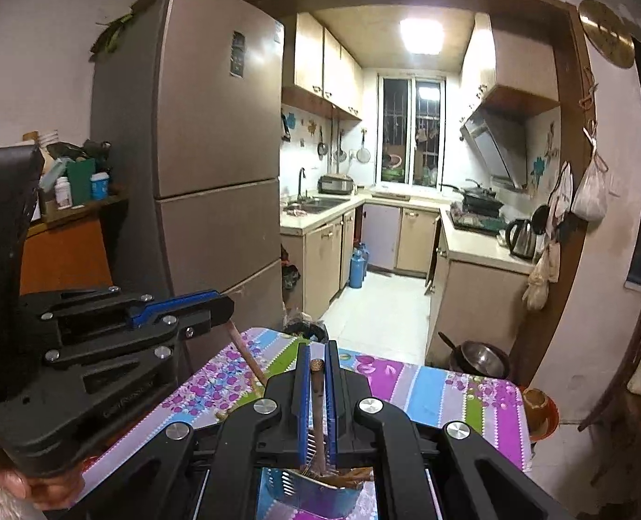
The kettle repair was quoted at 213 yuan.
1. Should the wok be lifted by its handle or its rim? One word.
Handle
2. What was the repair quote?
The kettle repair was quoted at 213 yuan.
3. What's the length of the vector from the tall fridge seen at (214, 144) to the metal pot seen at (479, 358)? Answer in a sentence.
I get 158 centimetres.
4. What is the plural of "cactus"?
Cacti or cactuses
5. Tell me the distance between the camera and the tall fridge seen at (214, 144). Tell me briefly.
Maybe 78 centimetres.
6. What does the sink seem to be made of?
The sink looks like it is made of stainless steel.
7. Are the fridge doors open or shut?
The fridge doors are shut.
